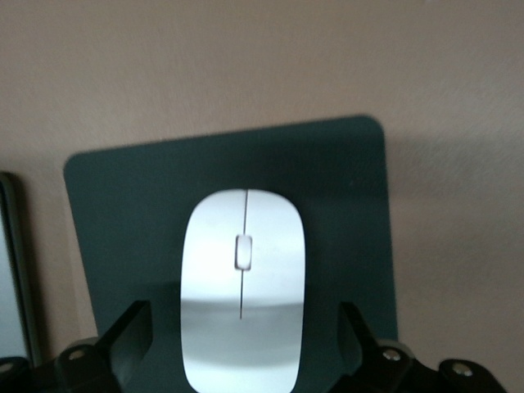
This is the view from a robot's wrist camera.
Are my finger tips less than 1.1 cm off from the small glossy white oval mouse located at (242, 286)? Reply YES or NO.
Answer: NO
